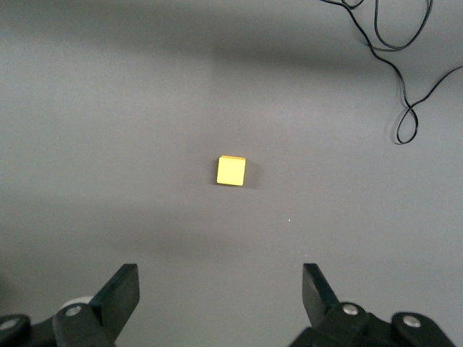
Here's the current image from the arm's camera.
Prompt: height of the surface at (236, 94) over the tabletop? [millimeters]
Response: 0 millimeters

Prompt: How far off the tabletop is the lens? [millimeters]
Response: 582 millimeters

